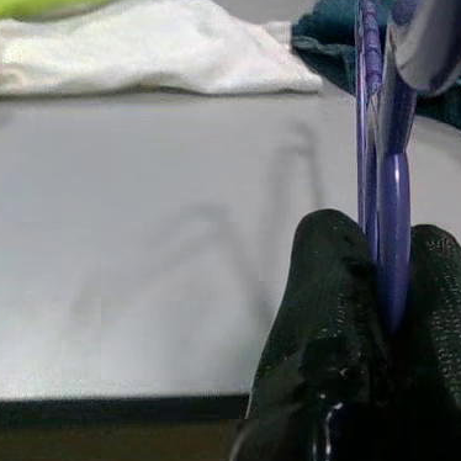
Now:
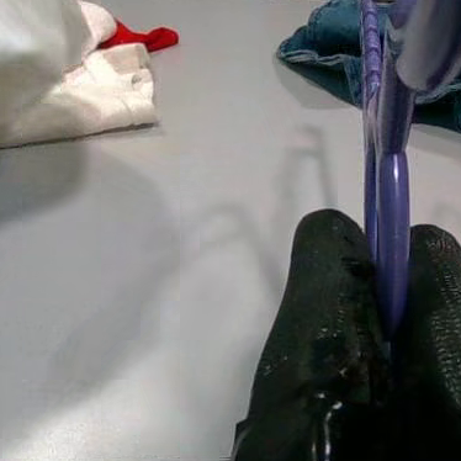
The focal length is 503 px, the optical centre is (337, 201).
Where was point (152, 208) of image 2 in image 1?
[160, 182]
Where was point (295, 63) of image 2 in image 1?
[296, 49]
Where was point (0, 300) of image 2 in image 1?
[27, 255]
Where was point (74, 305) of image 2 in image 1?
[91, 262]
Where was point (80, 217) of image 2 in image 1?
[96, 186]
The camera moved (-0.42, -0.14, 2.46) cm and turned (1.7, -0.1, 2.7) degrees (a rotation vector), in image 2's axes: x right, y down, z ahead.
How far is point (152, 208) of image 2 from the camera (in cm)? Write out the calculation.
In image 1: (160, 182)
Lens distortion: small
Corrected for the turn = (160, 182) rotated by (-1.7, 0.1, -2.7) degrees = (161, 205)
Parallax in x = 161 - 152 = 9 px, too small to triangulate
Estimated depth ≈ 24.4 cm
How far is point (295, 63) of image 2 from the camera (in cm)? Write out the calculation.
In image 1: (296, 49)
Lens distortion: small
Corrected for the turn = (296, 49) rotated by (-1.7, 0.1, -2.7) degrees = (291, 67)
Parallax in x = 291 - 295 = -4 px, too small to triangulate
Estimated depth ≈ 46.1 cm
